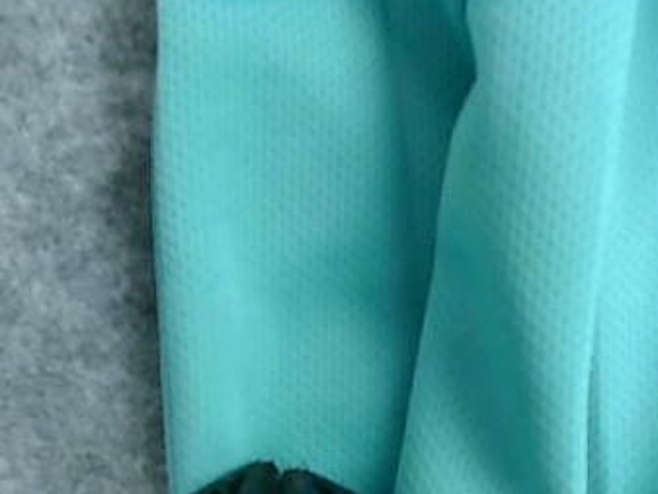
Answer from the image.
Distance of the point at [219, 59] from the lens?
Roughly 121 millimeters from the viewpoint.
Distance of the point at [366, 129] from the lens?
Roughly 123 millimeters from the viewpoint.
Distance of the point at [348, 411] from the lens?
Roughly 121 millimeters from the viewpoint.
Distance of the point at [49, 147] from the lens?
Roughly 128 millimeters from the viewpoint.
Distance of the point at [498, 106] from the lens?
Roughly 108 millimeters from the viewpoint.
